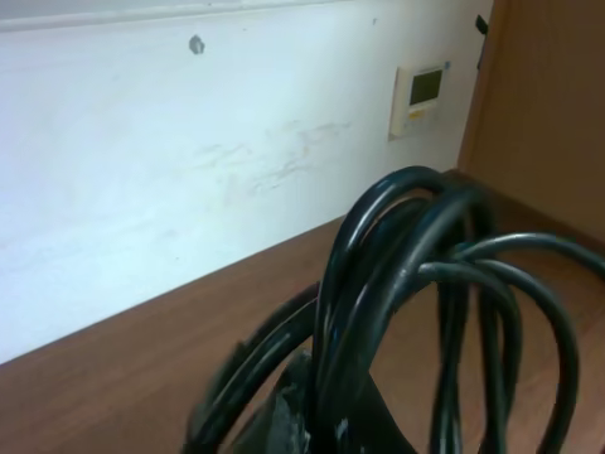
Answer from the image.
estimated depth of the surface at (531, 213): 78.1 cm
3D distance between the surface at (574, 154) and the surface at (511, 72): 19.6 cm
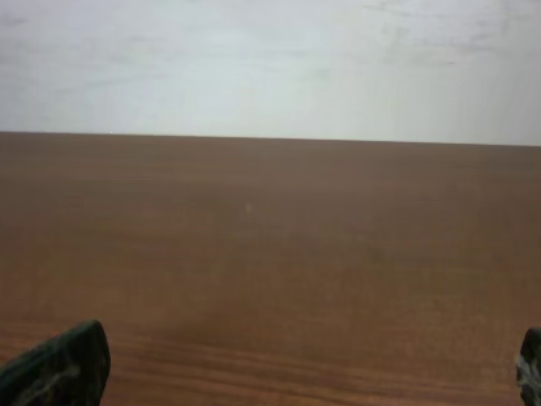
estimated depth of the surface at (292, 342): 31.1 cm
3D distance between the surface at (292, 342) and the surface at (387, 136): 38.0 cm
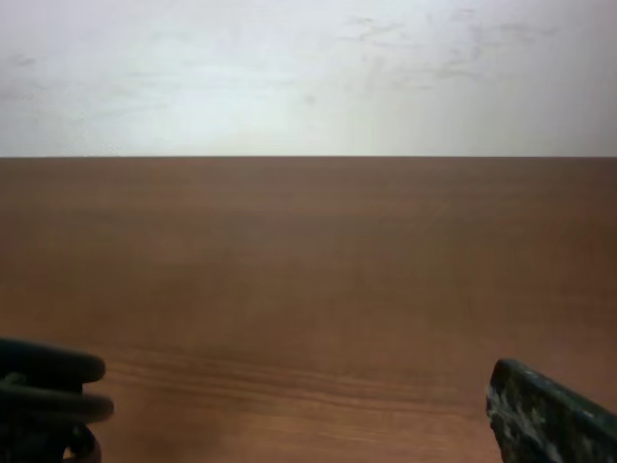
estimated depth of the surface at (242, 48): 58.4 cm
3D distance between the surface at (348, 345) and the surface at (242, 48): 42.9 cm
